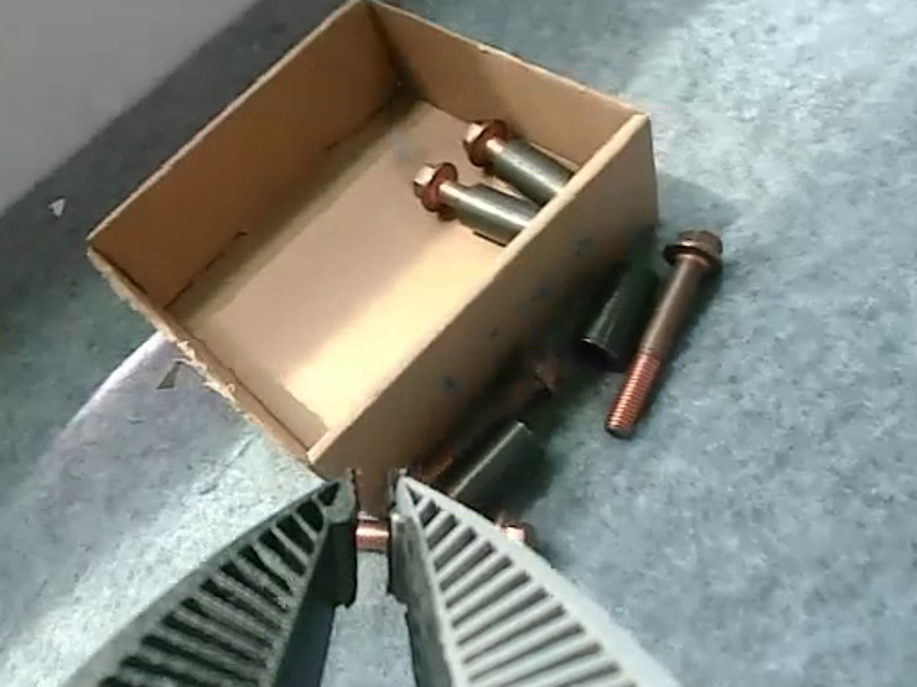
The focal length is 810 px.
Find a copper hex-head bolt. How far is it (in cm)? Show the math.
Position in the image: (697, 252)
Edge pixels: (607, 419), (706, 232)
Apparent span = √((706 - 607)² + (419 - 232)²) = 212 px
Physical span ≈ 7.1 cm
Distance = focal length × physical span / apparent span = 810 × 7.1 / 212 = 27.1 cm
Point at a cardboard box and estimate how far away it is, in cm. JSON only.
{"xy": [349, 314], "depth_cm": 32.1}
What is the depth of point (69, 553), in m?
0.31
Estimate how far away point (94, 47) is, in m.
0.42
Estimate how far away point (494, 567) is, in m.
0.10
